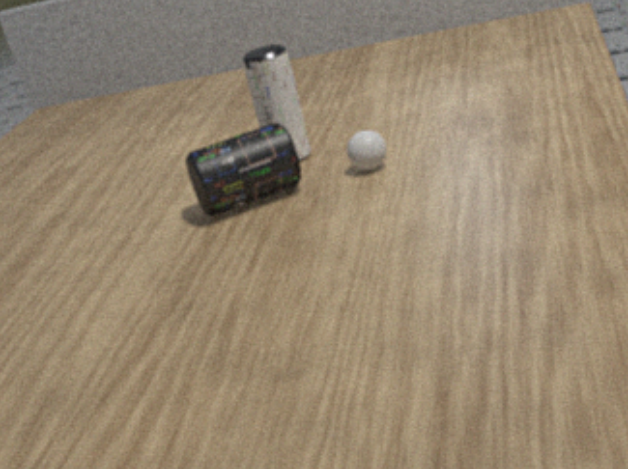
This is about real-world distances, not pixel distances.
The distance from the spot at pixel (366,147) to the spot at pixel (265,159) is 0.109 metres.
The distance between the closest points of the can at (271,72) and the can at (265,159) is 0.026 metres.
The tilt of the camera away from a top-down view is 65 deg.
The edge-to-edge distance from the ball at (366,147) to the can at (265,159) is 0.055 metres.
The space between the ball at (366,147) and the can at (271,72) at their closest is 0.079 metres.
